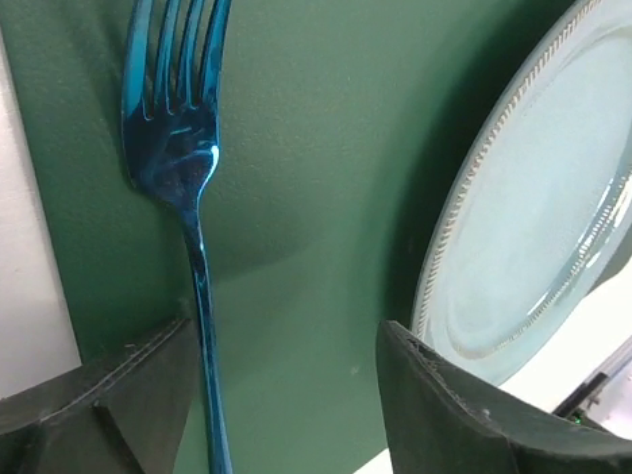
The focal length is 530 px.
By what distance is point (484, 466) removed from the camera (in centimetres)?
6.4

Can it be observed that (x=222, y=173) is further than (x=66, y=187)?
Yes

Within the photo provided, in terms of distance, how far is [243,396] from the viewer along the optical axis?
0.599 feet

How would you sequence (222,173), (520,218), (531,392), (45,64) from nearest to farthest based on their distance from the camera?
(45,64)
(222,173)
(520,218)
(531,392)

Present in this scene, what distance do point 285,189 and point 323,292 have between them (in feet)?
0.160

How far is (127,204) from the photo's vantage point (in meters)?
0.120

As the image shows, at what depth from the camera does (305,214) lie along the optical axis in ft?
0.534

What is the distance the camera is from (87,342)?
12.8cm

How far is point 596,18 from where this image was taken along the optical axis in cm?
19.3

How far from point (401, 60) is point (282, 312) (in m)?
0.087

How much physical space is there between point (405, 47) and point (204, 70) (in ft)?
0.231

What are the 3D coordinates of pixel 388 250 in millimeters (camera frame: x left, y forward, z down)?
(-27, 202, 5)

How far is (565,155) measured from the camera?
0.257m

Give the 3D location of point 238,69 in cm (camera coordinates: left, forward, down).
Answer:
(1.8, 12.5, -3.9)

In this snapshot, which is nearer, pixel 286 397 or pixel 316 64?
pixel 316 64

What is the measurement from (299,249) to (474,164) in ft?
0.209

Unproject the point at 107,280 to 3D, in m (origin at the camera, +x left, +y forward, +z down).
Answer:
(0.050, 0.124, 0.010)

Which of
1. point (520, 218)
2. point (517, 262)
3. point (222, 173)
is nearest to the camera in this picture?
point (222, 173)

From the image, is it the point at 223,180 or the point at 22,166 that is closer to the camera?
the point at 22,166

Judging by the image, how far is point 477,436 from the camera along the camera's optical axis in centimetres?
6.8

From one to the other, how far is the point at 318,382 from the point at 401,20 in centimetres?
13.6

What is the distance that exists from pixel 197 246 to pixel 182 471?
0.092 meters

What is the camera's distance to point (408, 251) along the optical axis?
213mm
